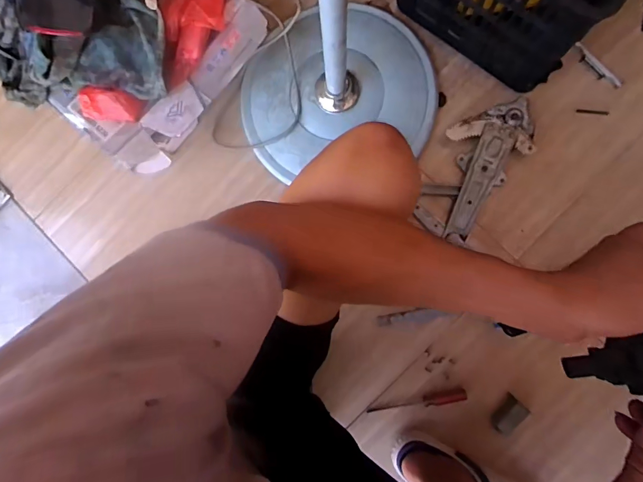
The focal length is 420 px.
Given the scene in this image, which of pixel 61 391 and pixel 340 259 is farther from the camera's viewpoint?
pixel 340 259

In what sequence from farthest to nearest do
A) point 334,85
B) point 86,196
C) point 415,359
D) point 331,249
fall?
1. point 86,196
2. point 415,359
3. point 334,85
4. point 331,249

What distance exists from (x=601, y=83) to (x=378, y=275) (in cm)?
72.9

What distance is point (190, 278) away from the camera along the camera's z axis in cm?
24.4

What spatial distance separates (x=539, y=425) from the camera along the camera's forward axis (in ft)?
2.474

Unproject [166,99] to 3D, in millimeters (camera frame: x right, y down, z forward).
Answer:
(-277, -252, 749)

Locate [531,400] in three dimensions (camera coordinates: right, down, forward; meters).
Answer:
(0.383, 0.291, 0.764)

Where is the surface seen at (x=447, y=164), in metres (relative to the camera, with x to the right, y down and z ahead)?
(0.246, -0.150, 0.819)

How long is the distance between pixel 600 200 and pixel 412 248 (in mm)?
657

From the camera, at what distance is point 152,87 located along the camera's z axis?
2.343 feet

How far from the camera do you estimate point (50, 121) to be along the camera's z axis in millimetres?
881

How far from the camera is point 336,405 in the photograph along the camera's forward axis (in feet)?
2.719

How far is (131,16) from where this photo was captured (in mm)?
702

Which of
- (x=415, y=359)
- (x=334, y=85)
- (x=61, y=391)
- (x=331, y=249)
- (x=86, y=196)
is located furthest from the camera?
(x=86, y=196)

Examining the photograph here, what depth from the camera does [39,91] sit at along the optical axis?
731 mm

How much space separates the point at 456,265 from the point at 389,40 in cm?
64.1

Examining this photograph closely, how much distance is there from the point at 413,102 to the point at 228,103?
36.4 cm

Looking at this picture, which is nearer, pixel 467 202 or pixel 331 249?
pixel 331 249

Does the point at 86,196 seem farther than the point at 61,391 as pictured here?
Yes

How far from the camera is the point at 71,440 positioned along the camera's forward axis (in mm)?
134

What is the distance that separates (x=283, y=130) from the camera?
0.819 m

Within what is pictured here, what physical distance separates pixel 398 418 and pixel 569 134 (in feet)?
2.057

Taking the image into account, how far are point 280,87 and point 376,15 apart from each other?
23.3cm
